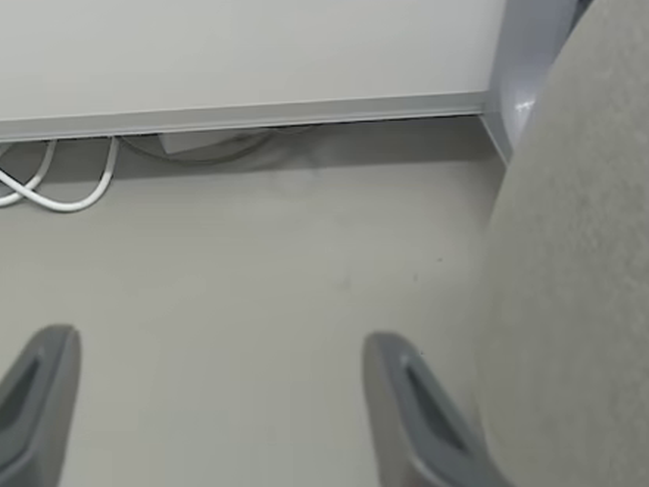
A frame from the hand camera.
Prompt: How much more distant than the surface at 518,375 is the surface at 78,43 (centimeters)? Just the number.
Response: 26.7

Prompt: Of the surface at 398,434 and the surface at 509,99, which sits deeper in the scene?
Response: surface at 509,99

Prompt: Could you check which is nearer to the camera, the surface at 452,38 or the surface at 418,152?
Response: surface at 452,38

